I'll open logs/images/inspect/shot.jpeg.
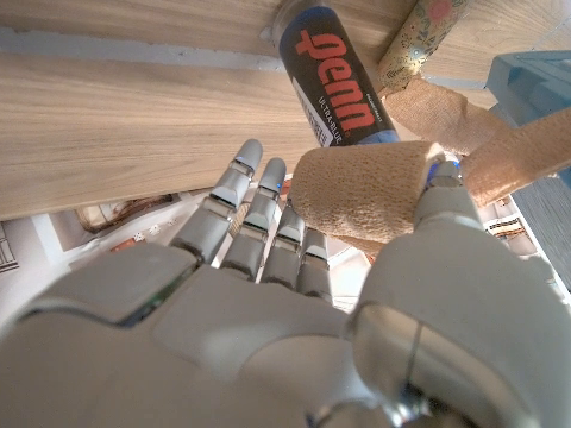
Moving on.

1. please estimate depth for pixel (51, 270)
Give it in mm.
The depth is 382mm.
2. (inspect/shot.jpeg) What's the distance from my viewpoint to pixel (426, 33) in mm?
Roughly 305mm.
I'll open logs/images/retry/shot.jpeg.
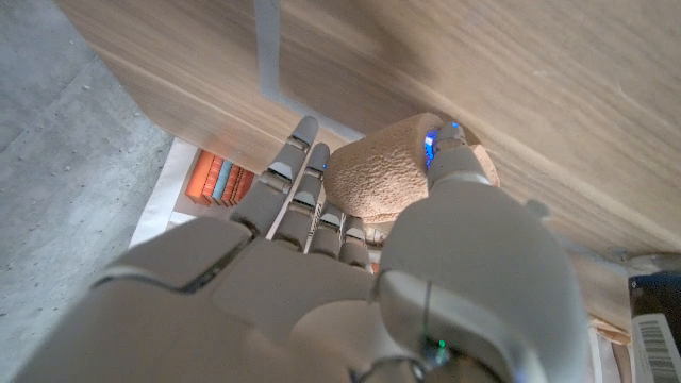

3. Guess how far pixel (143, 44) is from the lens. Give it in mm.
Depth: 237mm.
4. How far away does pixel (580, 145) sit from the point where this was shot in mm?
Its depth is about 169mm.
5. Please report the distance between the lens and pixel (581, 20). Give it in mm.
Maybe 113mm.
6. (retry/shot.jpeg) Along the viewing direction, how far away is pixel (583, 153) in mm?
Depth: 175mm.
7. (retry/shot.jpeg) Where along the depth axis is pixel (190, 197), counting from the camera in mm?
444mm from the camera.
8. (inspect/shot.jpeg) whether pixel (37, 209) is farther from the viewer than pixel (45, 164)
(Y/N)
Y.
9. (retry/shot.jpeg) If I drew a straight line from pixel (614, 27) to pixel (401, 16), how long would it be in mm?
Best guess: 100mm.
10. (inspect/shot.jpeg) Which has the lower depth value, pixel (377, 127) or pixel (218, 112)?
That's pixel (377, 127).
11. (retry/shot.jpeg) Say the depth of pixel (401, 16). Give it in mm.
Roughly 137mm.
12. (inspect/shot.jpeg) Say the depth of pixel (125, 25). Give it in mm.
Somewhere near 219mm.
